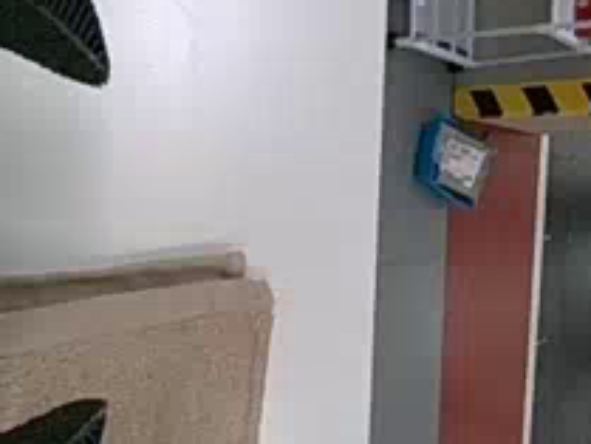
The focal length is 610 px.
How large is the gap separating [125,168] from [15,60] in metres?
0.062

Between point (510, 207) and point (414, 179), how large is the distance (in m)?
0.828

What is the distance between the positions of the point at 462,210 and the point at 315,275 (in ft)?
6.455

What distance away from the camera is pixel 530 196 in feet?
9.013

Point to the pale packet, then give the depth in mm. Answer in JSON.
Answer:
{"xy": [465, 165], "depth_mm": 1935}

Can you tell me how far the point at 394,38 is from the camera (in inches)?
69.38

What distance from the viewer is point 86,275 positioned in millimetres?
274

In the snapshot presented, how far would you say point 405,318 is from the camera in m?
1.987

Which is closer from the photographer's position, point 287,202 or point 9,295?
point 9,295

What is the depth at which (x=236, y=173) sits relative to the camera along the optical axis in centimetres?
33.0

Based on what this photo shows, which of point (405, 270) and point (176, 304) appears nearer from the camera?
point (176, 304)

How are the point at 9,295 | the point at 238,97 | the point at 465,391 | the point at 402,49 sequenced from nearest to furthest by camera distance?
the point at 9,295 < the point at 238,97 < the point at 402,49 < the point at 465,391

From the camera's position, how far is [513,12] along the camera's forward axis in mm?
1932

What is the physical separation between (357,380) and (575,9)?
4.926 ft

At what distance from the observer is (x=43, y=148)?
261mm

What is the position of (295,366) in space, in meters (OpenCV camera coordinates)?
(0.001, 0.087, 0.368)

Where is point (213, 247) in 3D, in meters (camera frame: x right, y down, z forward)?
(-0.042, 0.014, 0.325)

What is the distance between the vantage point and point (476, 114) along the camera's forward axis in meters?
2.058
